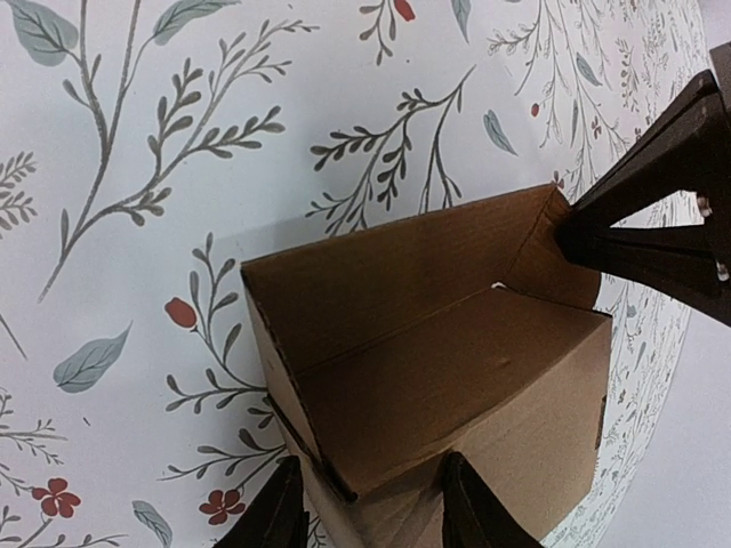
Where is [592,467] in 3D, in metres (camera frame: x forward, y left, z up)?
(0.143, -0.104, -0.090)

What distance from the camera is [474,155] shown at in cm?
15.3

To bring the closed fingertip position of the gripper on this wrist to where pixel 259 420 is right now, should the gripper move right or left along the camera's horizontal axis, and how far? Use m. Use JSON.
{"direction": "left", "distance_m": 0.038}

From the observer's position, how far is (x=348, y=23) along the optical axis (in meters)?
0.116

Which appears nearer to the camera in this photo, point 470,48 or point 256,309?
point 256,309

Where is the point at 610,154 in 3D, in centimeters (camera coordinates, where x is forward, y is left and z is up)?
(21.7, -16.2, 7.8)

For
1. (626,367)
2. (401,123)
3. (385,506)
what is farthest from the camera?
(626,367)

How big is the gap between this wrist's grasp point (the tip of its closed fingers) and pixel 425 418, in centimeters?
2.0

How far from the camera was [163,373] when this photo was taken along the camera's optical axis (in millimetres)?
106

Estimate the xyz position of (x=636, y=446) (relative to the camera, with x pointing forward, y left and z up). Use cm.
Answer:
(39.7, -36.0, -23.4)

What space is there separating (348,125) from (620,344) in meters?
0.287

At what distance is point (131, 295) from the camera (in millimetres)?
98

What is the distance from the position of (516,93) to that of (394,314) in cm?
11.9

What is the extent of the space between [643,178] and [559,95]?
12.4 centimetres

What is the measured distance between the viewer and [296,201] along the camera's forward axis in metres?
0.119

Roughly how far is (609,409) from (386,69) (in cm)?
33.5

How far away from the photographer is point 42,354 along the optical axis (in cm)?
8.5

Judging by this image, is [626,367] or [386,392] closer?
[386,392]

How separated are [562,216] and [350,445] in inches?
4.11

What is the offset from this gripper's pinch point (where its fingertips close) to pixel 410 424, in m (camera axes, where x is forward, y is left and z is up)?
(0.003, -0.010, 0.013)

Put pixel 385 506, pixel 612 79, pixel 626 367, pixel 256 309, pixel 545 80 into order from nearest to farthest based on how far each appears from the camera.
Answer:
pixel 385 506 < pixel 256 309 < pixel 545 80 < pixel 612 79 < pixel 626 367

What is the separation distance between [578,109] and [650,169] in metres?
0.141

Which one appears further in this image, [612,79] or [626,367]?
[626,367]

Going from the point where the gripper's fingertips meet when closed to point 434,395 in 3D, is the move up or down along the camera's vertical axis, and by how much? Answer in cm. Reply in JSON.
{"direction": "up", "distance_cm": 1.8}

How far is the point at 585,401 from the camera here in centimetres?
12.4

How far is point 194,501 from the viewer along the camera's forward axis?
0.117 m

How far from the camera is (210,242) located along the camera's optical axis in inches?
4.25
